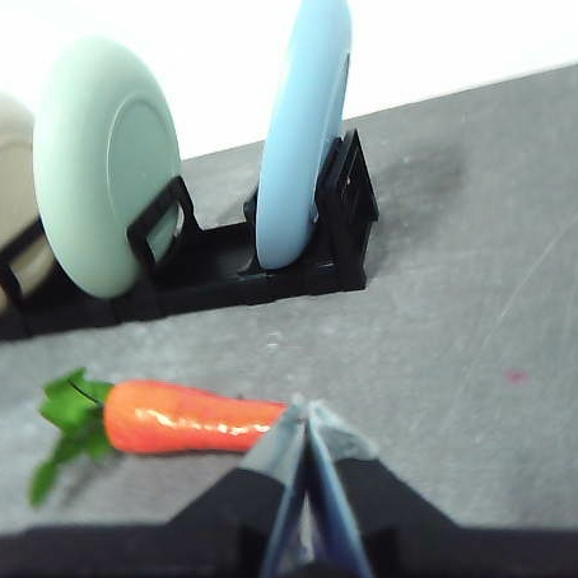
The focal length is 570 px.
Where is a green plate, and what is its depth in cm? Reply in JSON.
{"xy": [107, 149], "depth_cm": 39.2}
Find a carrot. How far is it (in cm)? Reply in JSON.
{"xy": [138, 416], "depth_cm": 31.1}
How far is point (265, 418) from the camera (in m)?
0.300
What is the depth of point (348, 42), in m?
0.373
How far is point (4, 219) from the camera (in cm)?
48.0
